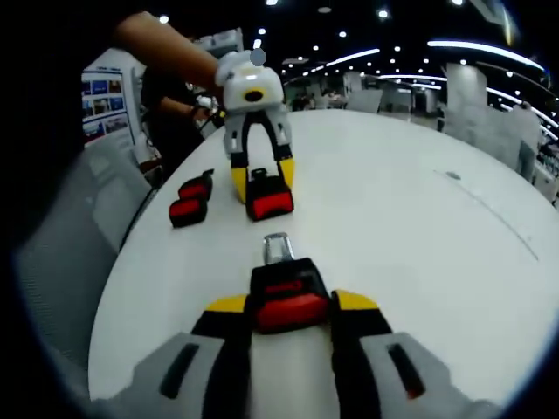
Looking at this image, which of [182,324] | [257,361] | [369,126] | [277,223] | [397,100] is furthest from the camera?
[397,100]

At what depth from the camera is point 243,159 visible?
0.227 m

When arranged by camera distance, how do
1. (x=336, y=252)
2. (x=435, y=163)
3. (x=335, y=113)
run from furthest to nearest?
(x=335, y=113) > (x=435, y=163) > (x=336, y=252)

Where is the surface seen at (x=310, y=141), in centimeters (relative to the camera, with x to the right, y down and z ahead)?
(6.9, -20.4, 49.1)

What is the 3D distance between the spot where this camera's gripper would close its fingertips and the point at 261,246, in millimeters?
67

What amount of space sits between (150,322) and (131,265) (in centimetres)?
10.1

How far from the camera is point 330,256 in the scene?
0.516 feet

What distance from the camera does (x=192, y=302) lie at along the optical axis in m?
0.129

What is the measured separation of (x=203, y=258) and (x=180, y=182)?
0.913 ft

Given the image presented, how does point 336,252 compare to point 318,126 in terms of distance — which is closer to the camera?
point 336,252

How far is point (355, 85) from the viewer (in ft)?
14.961

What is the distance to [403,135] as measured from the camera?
0.530 m

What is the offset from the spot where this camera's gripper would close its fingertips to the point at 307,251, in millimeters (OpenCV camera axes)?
(15, -27, 40)

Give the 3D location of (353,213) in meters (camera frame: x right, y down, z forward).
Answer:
(0.078, 0.000, 0.203)

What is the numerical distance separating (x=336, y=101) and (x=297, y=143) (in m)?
5.271

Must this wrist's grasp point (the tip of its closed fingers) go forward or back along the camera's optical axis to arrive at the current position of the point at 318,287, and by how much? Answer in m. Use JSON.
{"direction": "back", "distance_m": 0.021}

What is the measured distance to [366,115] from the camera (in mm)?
1054

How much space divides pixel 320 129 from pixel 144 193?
0.611 meters

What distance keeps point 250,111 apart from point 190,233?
0.180 m

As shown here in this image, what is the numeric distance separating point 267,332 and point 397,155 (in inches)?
16.95

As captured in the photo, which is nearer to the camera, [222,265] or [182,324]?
[182,324]

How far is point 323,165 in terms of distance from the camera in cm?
33.3

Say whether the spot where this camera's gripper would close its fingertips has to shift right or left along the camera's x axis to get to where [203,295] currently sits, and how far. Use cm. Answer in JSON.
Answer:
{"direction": "left", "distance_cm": 7.5}

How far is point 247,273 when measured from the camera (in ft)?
0.499

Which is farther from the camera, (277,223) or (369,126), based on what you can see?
(369,126)

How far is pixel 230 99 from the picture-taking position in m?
0.183

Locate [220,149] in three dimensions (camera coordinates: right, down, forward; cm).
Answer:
(-22.1, -21.7, 56.8)
